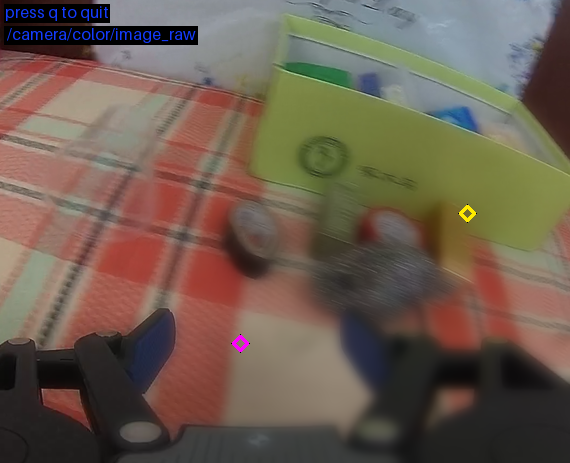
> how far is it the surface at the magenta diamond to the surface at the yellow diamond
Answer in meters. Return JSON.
{"value_m": 0.212}
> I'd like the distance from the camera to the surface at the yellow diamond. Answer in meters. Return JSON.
{"value_m": 0.301}
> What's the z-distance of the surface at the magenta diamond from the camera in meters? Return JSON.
{"value_m": 0.197}
